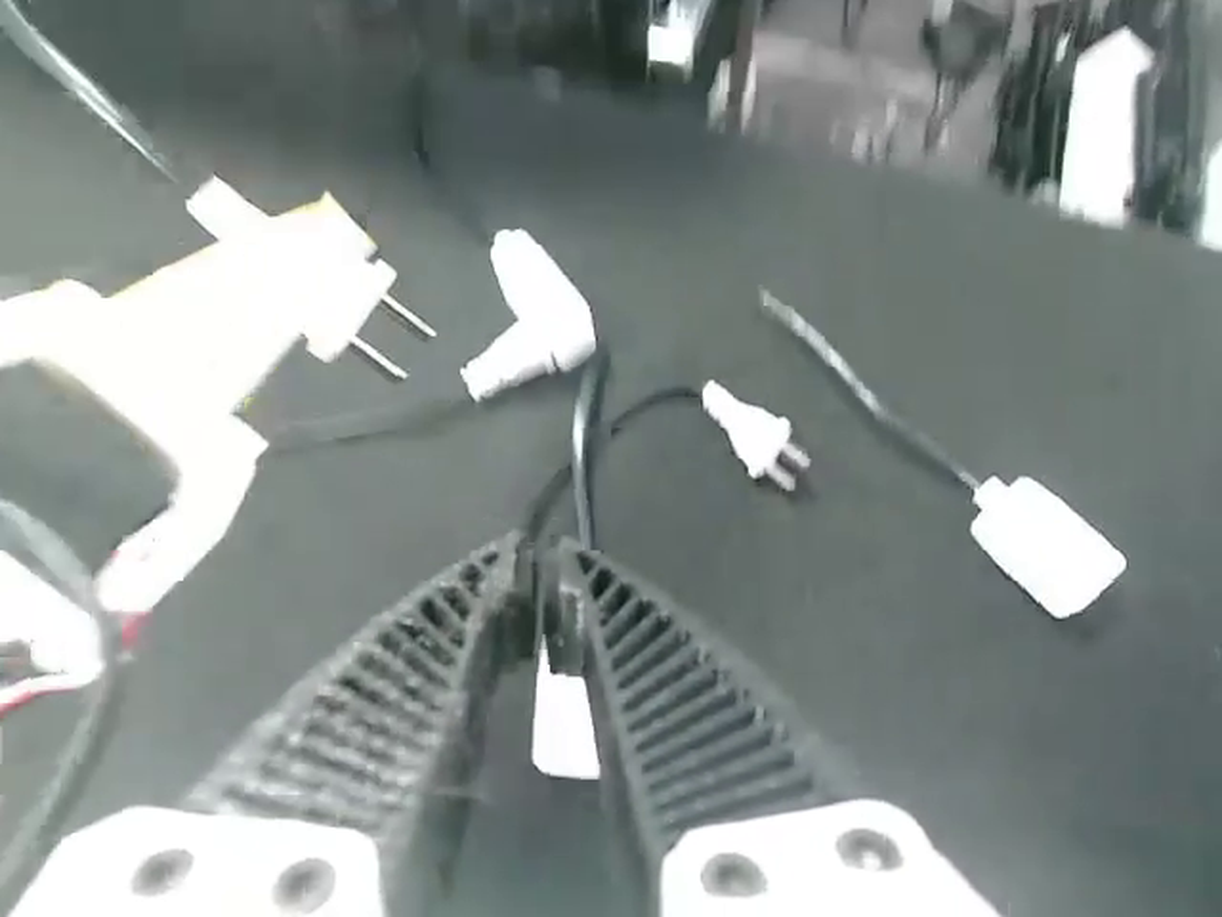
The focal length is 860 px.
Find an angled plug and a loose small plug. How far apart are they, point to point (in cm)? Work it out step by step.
Angled plug: at (533, 316), depth ≈ 36.9 cm
Loose small plug: at (755, 430), depth ≈ 36.4 cm
Gap in the image plane ≈ 10.6 cm
Depth gap = 36.9 − 36.4 = 0.5 cm
Distance = √(gap in the image plane² + depth gap²) = √(10.6² + 0.5²) = 10.6 cm
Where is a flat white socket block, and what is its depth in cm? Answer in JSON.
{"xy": [1039, 547], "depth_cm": 34.6}
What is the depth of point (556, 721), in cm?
31.8
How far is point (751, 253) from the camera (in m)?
0.41
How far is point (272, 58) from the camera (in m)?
0.46
